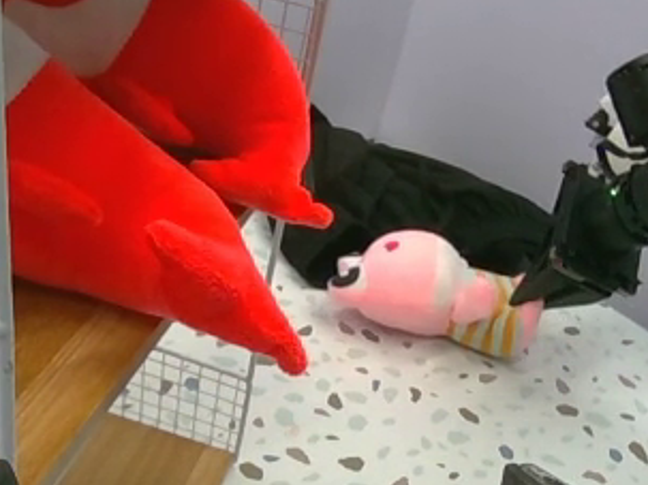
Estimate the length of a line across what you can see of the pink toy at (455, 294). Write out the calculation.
True size ~ 18.0 cm
Edges: (345, 258), (538, 322)
Apparent size = sqrt((538 - 345)**2 + (322 - 258)**2) = 203 px
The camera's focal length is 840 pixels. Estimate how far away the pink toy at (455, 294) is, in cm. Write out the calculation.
Distance = focal length * true size / apparent size = 840 * 18.0 / 203 = 74.5 cm
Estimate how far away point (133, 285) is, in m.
0.24
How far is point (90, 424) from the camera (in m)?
0.25
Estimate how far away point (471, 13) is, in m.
1.00
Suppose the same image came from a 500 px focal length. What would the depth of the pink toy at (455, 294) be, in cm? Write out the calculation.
Distance = focal length * true size / apparent size = 500 * 18.0 / 203 = 44.3 cm
